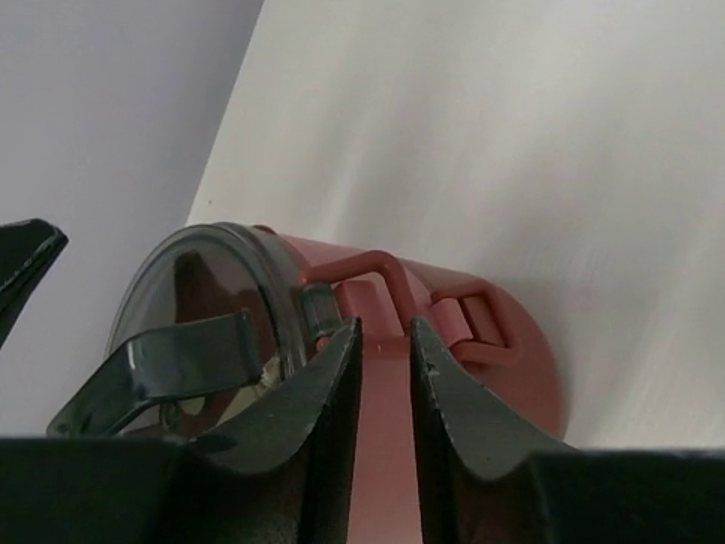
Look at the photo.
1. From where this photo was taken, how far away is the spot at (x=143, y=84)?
Roughly 0.608 m from the viewpoint.
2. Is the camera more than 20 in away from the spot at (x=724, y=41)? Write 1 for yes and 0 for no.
0
